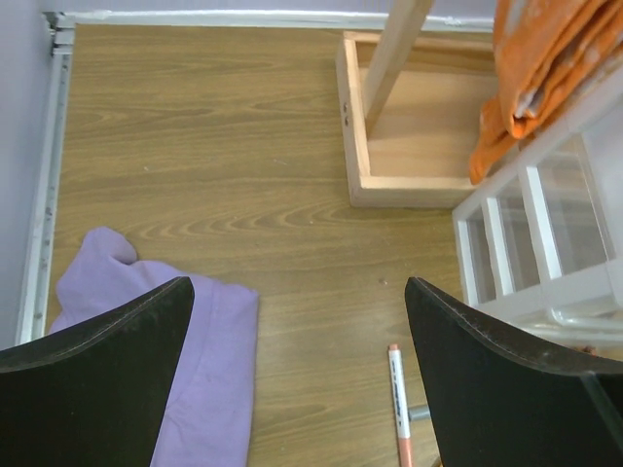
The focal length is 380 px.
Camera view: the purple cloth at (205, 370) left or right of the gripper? Hmm, left.
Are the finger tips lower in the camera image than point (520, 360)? No.
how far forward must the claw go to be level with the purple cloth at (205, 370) Still 0.052 m.
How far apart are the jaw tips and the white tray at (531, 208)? That's about 0.287 m.
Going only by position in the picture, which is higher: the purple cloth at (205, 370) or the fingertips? The fingertips are higher in the picture.
